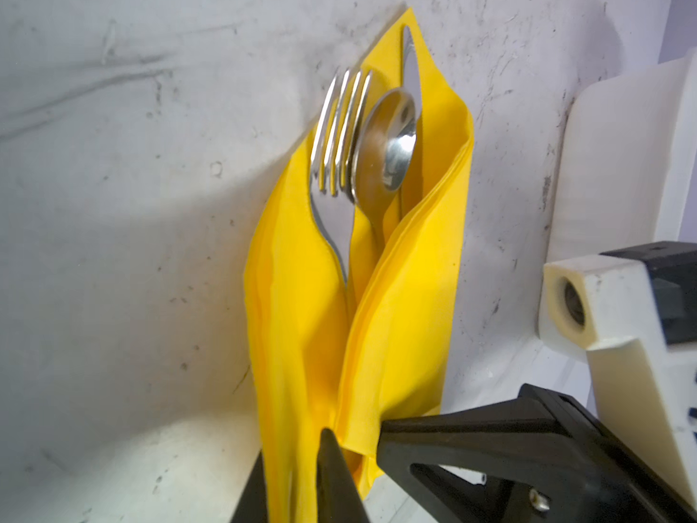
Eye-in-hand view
Input: Is the gap between the camera and the spot at column 4, row 495 smaller than 3.6 centimeters? True or false?
Output: False
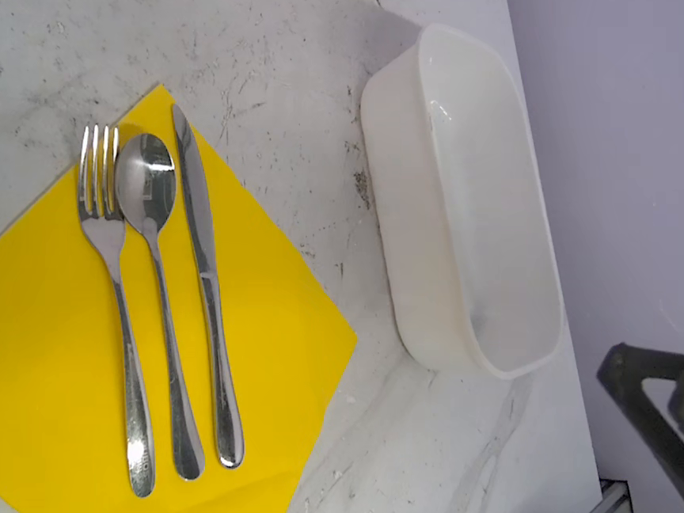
Input: Is the gap between the camera and the spot at column 52, row 335 smaller than 30 centimeters? True or false?
Output: True
